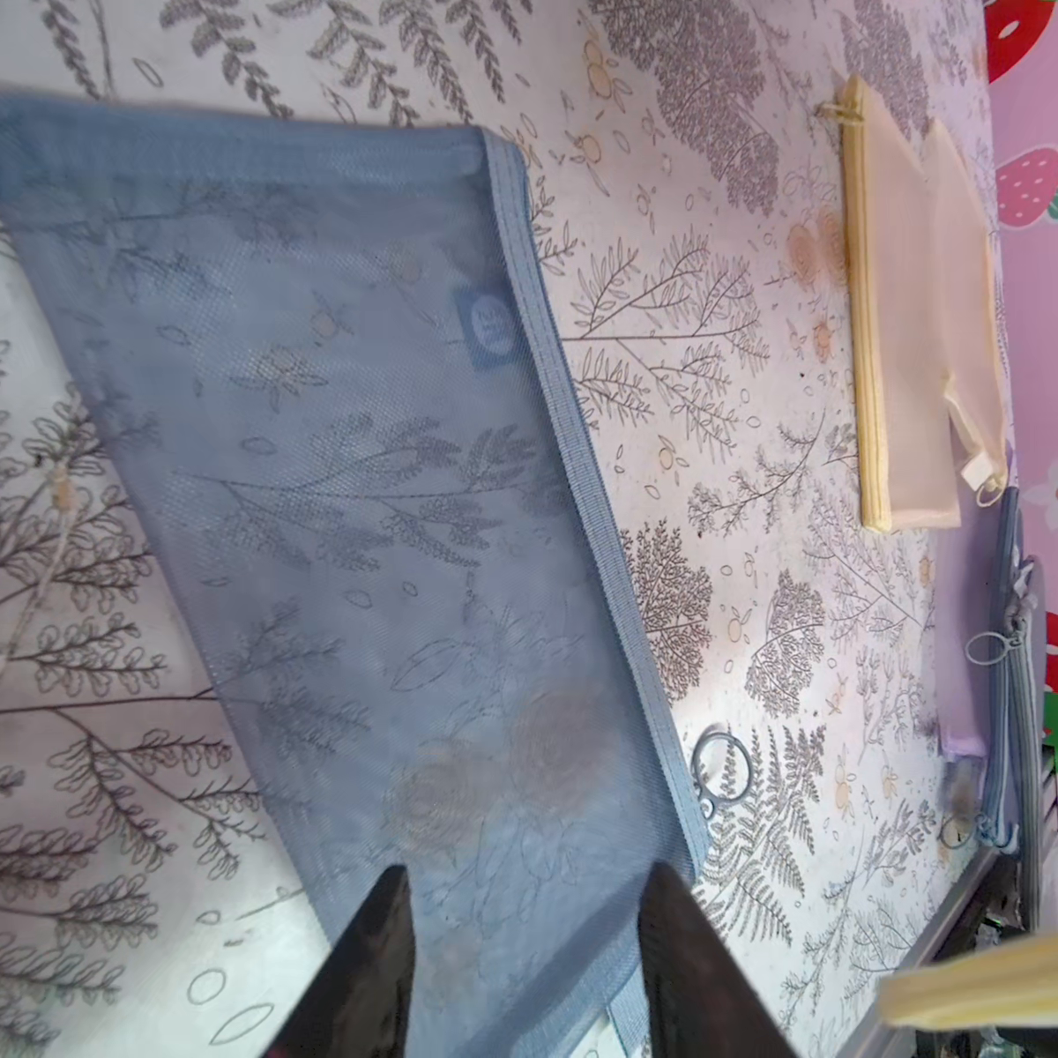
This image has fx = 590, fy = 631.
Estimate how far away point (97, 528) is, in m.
0.106
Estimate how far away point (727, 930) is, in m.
0.221
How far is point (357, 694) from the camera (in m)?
0.134
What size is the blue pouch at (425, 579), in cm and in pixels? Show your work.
Physical size ≈ 23.3 cm
Opposite edges: (232, 116), (603, 1005)
Size in the image = √((603 − 232)² + (1005 − 116)²) = 963 px
